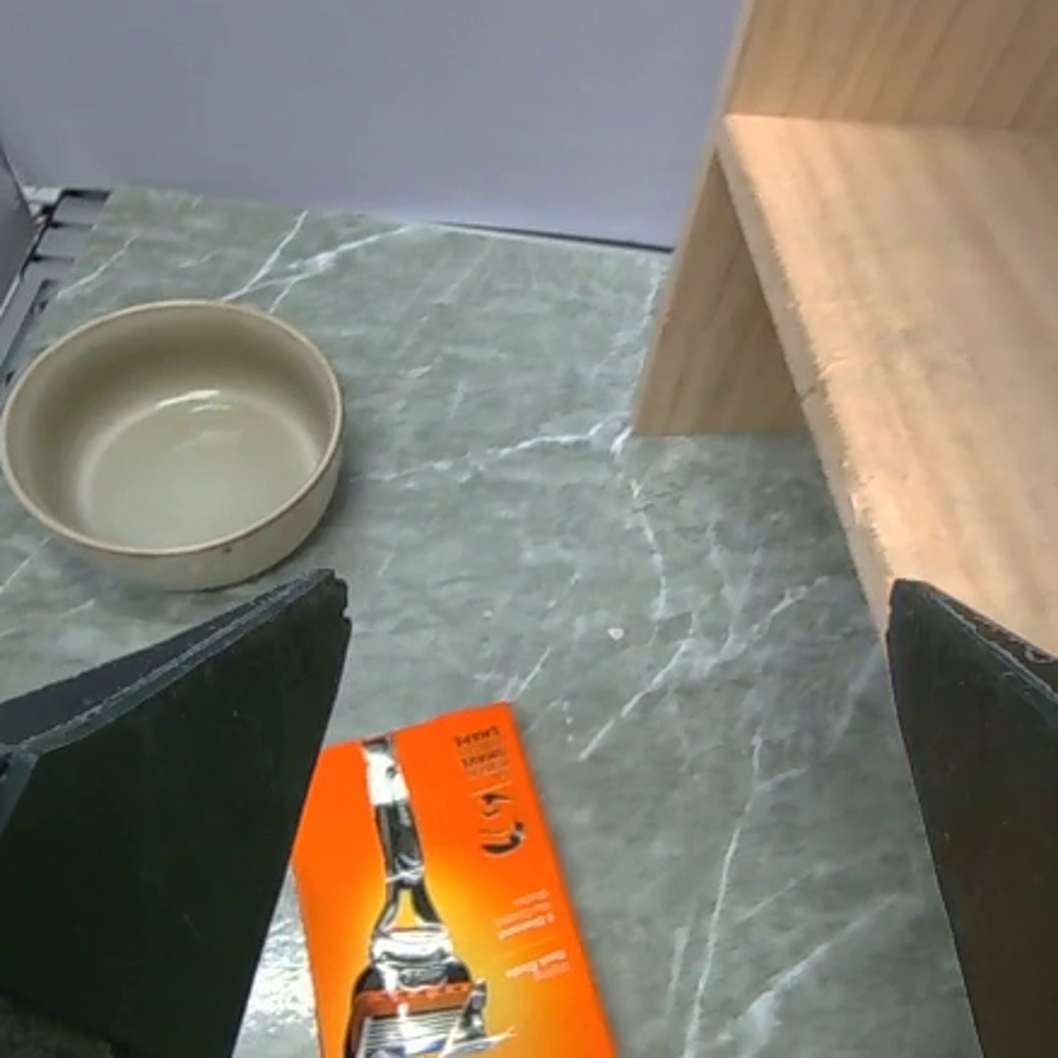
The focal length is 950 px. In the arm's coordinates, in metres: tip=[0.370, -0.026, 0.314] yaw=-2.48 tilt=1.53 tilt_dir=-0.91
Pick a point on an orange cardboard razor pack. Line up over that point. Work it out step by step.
Orange cardboard razor pack: at (444, 943)
Going straight down, the gripper lands at: (500, 949)
Gap right in the image ≈ -0.022 m
Gap up in the image ≈ 0.002 m
Image right, in the arm's axes = (cos(yaw), sin(yaw)) = (cos(-2.48), sin(-2.48)) = (-0.789, -0.614)
Image up, in the arm's axes = (-sin(yaw), cos(yaw)) = (0.614, -0.789)
Move = gap right × image right + gap up × image up = -0.022 × (-0.789, -0.614) + 0.002 × (0.614, -0.789) = (0.019, 0.012) m
Target = tip + move = (0.370, -0.026) + (0.019, 0.012) = (0.389, -0.014) m
Distance to move = √(0.019² + 0.012²) = 0.022 m
Lined up already (within 0.02 m)? 0.022 ≥ 0.02, so no
